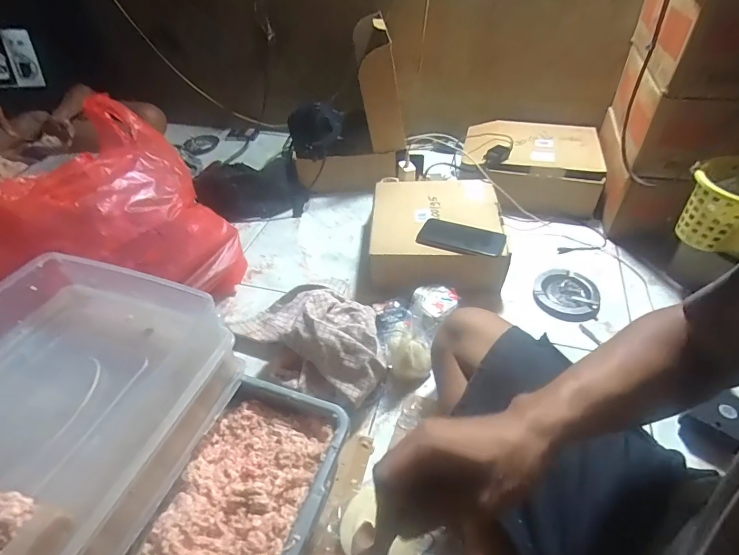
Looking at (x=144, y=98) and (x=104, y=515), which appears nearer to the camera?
(x=104, y=515)

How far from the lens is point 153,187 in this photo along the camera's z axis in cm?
68.4

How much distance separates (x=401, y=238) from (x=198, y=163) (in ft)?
2.616

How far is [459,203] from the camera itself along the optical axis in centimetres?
87.9

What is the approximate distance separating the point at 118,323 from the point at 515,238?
77.7 cm

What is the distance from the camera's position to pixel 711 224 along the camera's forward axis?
697mm

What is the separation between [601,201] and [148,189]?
3.071 feet

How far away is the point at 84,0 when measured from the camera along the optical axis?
1.189m

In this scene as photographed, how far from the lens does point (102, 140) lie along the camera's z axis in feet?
2.754

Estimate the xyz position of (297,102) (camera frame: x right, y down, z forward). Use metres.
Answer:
(-0.236, -0.571, 1.358)

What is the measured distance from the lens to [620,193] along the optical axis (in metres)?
0.879

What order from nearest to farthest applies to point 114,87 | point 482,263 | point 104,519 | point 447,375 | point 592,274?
point 104,519, point 447,375, point 482,263, point 592,274, point 114,87

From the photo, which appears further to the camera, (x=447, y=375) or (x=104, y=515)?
(x=447, y=375)

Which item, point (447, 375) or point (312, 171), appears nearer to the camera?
point (447, 375)

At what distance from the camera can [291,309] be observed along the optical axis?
26.99 inches

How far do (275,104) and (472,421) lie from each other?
1331mm

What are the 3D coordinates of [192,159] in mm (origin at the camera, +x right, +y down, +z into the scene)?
(-534, -357, 1259)

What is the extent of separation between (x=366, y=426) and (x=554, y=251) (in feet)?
1.864

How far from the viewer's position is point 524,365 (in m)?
0.529

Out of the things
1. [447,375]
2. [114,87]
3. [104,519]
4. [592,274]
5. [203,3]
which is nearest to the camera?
[104,519]

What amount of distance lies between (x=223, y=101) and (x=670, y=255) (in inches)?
54.39

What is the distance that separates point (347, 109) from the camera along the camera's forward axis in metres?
1.344

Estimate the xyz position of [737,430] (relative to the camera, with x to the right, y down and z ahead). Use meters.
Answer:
(0.500, 0.208, 0.567)
